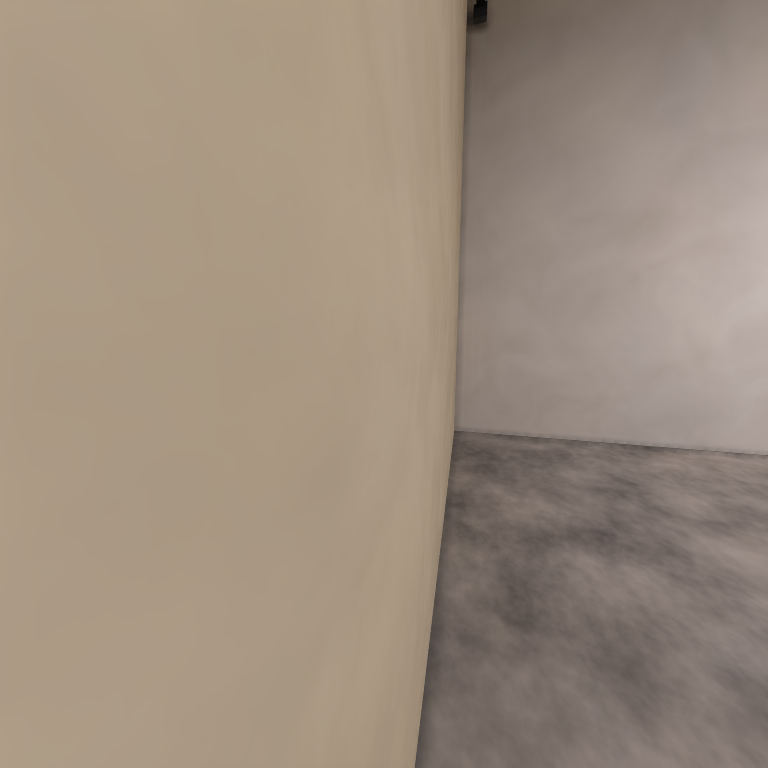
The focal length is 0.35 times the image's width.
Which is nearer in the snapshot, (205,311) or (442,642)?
(205,311)

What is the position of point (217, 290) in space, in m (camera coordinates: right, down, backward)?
(-0.049, -0.028, -0.087)

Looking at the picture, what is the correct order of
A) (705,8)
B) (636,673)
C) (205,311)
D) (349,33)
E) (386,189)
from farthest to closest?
(705,8) > (636,673) > (386,189) > (349,33) > (205,311)

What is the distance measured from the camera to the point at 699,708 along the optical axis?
2.253 ft

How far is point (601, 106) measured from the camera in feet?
5.09

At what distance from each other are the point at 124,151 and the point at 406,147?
0.34 meters

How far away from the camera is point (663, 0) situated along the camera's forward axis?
1402 mm

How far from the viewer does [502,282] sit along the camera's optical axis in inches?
74.28

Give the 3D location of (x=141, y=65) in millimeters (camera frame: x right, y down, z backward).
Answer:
(-53, -70, -65)

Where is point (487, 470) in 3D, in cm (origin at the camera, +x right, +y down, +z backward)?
(59.4, 49.6, -169.1)

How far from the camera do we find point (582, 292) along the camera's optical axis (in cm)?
178.5

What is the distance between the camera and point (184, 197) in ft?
0.25

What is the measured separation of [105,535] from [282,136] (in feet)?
0.45

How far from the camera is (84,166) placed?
0.184 ft

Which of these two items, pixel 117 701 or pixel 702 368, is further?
pixel 702 368

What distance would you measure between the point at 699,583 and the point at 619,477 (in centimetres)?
65.5

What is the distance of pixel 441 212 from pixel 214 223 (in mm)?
741

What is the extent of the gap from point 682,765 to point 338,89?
1.22m

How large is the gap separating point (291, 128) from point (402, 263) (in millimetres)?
213

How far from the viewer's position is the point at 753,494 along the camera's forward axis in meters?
1.41

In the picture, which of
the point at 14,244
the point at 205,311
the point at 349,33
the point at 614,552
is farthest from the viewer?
the point at 614,552

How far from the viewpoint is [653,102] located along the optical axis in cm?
149.7

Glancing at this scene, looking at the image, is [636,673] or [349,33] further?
[636,673]
